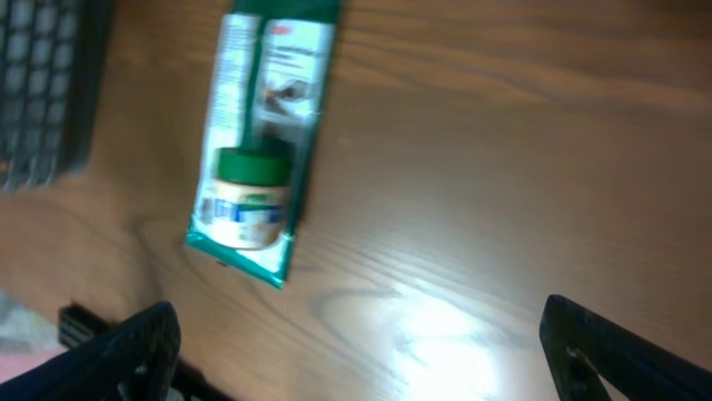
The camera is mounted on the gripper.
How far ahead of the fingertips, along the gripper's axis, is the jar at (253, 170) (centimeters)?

I'd say 21.4 centimeters.

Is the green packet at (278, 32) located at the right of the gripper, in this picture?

No.

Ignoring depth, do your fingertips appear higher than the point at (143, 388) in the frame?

Yes.

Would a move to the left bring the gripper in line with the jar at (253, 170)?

Yes.

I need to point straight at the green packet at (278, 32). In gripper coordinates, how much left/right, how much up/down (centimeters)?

Move the gripper 7.2 centimeters to the left and 7.3 centimeters up.

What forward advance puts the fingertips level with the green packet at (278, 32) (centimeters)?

29.9 centimeters or so.

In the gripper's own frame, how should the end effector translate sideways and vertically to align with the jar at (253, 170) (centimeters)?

The sideways and vertical offset from the gripper's axis to the jar at (253, 170) is 8.5 centimeters to the left and 3.4 centimeters down.

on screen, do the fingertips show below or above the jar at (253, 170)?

In the image, the fingertips are below the jar at (253, 170).

